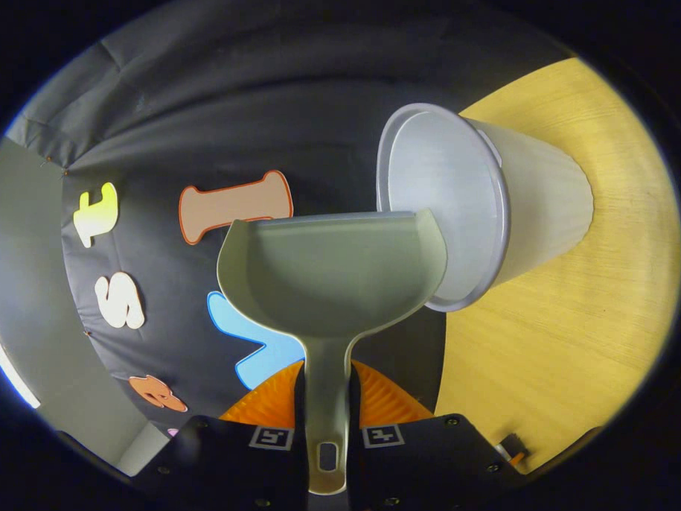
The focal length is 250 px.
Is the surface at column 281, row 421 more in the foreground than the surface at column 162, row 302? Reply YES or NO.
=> YES.
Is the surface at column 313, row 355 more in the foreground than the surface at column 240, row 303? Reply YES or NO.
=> YES.
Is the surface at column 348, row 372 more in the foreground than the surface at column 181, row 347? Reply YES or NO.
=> YES.
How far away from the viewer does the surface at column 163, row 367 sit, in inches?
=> 18.9 inches.
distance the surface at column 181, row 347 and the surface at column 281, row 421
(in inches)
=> 23.7 inches.
